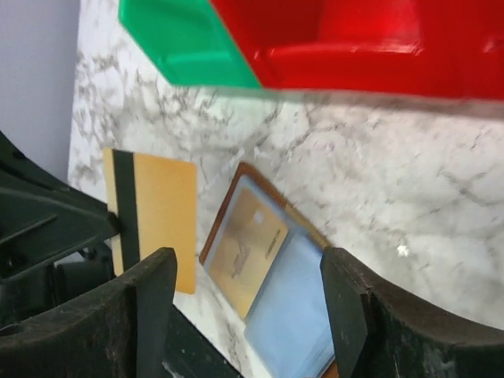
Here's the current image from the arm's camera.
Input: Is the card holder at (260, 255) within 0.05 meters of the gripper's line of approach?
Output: no
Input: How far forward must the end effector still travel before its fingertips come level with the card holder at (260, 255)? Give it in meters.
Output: 0.067 meters
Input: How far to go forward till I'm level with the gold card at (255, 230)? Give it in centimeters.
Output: 8.2 centimeters
